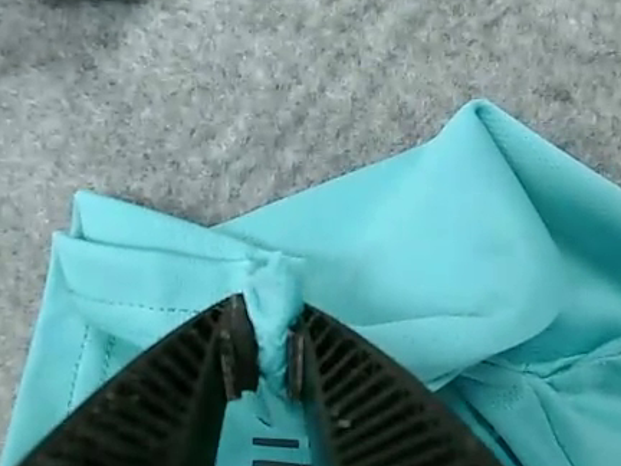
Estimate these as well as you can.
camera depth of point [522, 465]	15.6cm.
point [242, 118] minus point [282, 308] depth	4.5cm.
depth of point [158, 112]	17.2cm.
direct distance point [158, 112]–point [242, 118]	2.2cm.
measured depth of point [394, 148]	17.8cm.
